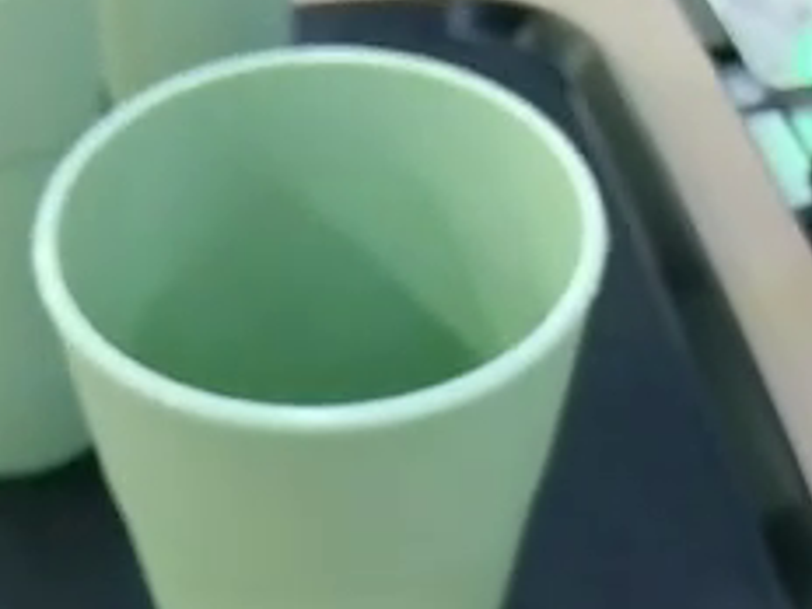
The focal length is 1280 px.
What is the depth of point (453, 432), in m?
0.172
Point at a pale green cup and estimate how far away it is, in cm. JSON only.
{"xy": [320, 264], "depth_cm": 24.7}
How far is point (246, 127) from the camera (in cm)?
22.4
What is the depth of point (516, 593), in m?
0.326
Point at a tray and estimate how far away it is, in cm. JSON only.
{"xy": [677, 596], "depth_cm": 32.0}
